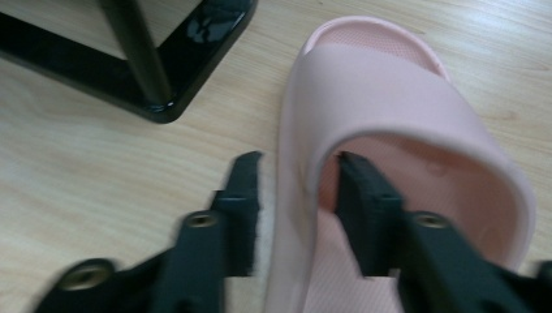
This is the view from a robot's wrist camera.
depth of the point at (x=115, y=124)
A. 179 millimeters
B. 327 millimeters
A. 179 millimeters
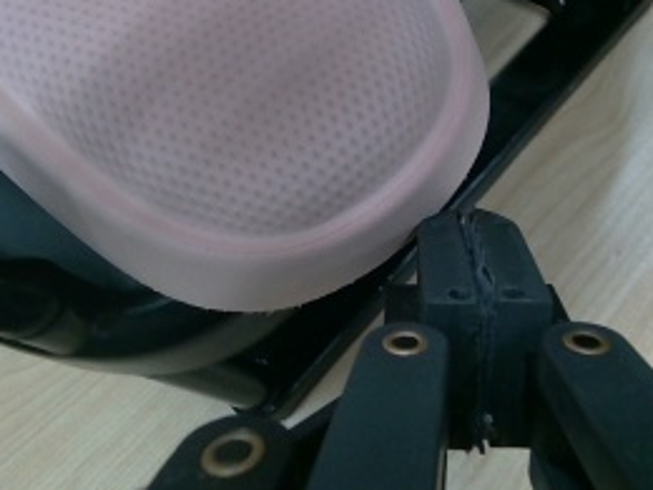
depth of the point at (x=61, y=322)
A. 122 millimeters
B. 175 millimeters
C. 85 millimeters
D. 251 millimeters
A. 122 millimeters
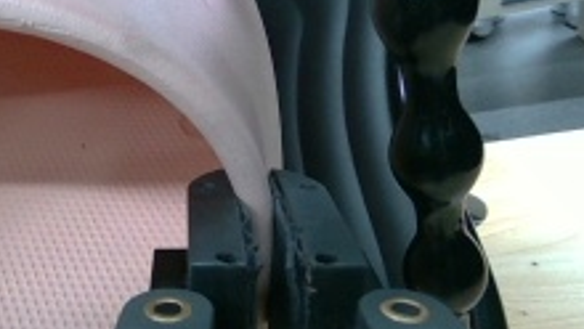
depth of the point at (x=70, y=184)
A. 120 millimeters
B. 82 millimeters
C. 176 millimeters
C. 176 millimeters
